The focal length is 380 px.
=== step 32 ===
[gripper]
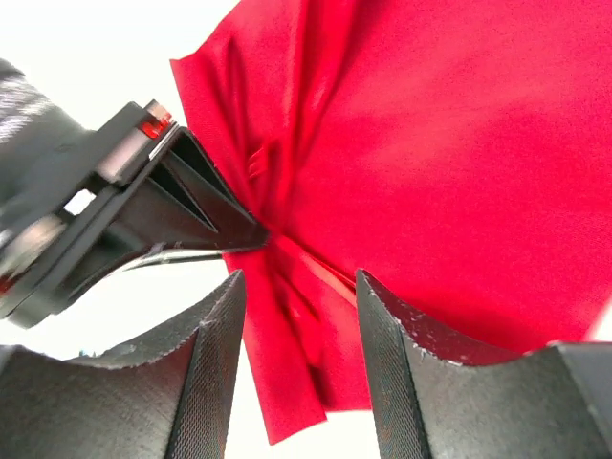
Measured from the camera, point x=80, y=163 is 0.134 meters away.
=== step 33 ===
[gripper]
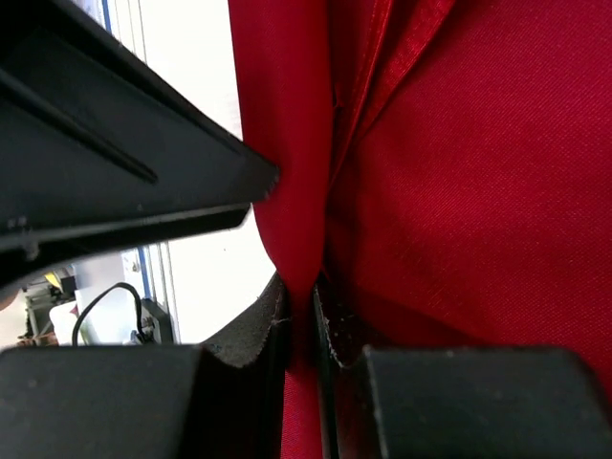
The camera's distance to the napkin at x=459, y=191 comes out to 0.103 meters.
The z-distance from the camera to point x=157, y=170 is 0.104 meters.
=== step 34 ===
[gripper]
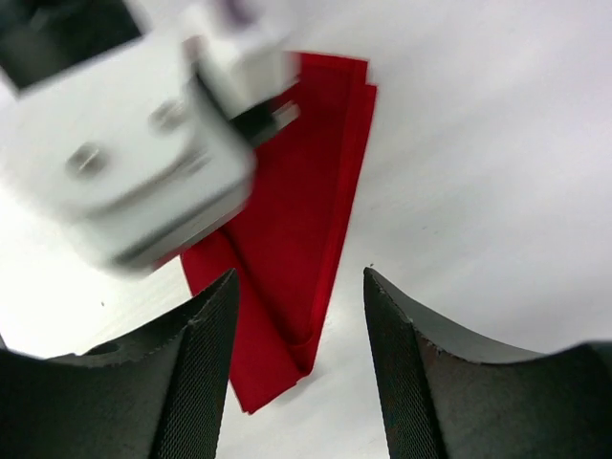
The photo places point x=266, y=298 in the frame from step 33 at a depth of 0.119 meters.
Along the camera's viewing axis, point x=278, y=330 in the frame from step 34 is 0.251 meters out.
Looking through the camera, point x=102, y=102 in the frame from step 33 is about 0.100 meters away.
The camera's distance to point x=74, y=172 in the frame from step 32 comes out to 0.132 meters.
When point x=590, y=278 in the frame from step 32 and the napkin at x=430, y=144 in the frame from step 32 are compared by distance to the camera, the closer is point x=590, y=278 in the frame from step 32.
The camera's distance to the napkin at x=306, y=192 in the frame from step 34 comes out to 0.251 meters.
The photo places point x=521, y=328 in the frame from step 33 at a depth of 0.095 meters.
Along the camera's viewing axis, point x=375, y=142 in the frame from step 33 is 0.122 meters out.
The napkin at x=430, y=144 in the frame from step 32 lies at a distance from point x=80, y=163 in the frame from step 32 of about 0.144 meters.
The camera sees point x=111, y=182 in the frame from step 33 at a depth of 0.099 meters.
